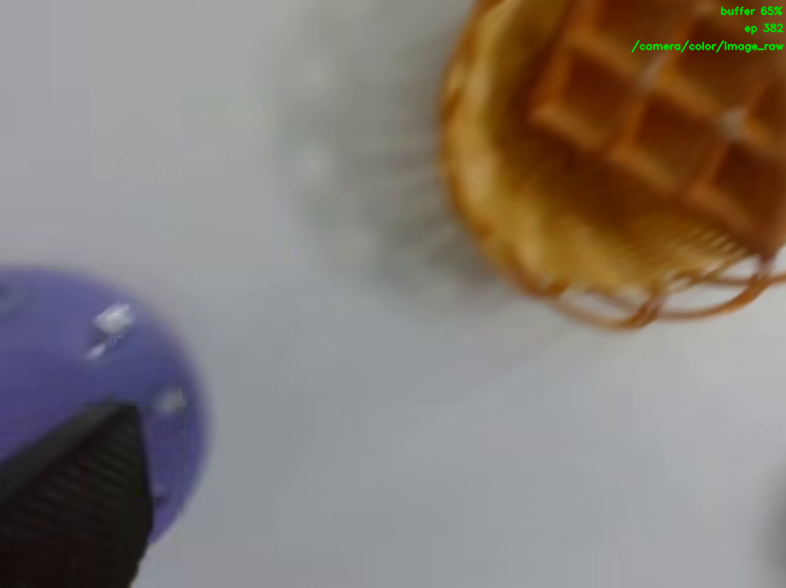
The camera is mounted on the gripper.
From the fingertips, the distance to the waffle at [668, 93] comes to 11.2 cm.
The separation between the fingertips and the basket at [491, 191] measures 11.5 cm.
